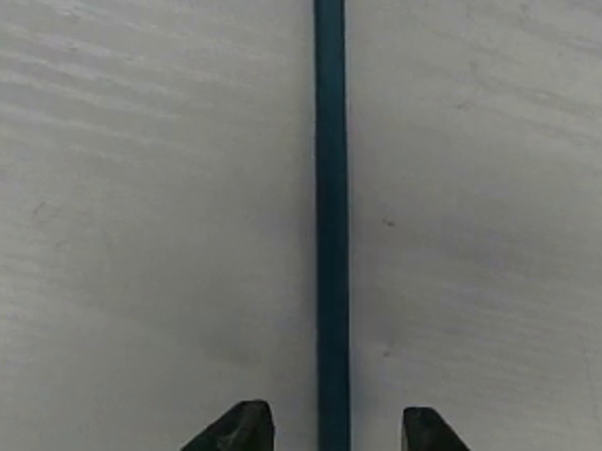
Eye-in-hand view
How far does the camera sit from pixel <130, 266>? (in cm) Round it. 15
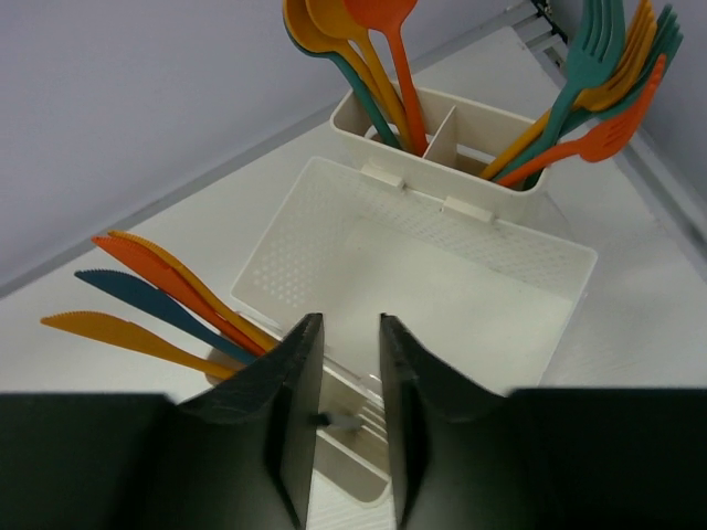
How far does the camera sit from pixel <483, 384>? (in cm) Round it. 31
